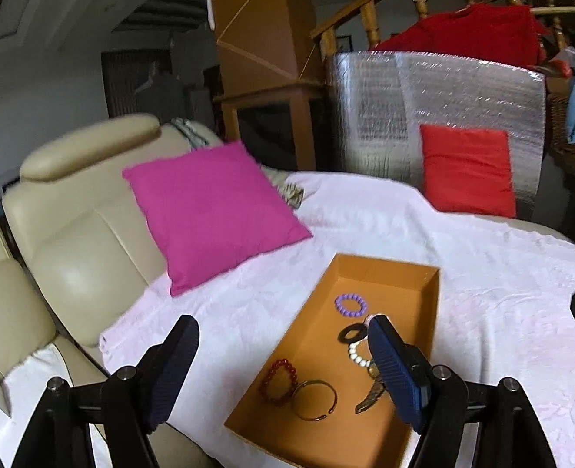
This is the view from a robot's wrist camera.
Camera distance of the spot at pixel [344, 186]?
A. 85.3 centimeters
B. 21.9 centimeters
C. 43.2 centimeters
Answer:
A. 85.3 centimeters
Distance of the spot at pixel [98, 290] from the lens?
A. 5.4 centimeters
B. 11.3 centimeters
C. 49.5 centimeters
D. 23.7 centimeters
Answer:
C. 49.5 centimeters
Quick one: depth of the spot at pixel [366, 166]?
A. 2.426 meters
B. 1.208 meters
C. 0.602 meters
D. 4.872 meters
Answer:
B. 1.208 meters
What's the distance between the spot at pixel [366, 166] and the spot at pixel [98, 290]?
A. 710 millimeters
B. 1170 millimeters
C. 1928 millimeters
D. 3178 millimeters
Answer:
B. 1170 millimeters
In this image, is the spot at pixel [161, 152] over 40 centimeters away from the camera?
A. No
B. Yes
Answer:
B. Yes
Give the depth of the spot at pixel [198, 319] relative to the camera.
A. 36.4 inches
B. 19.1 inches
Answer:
B. 19.1 inches
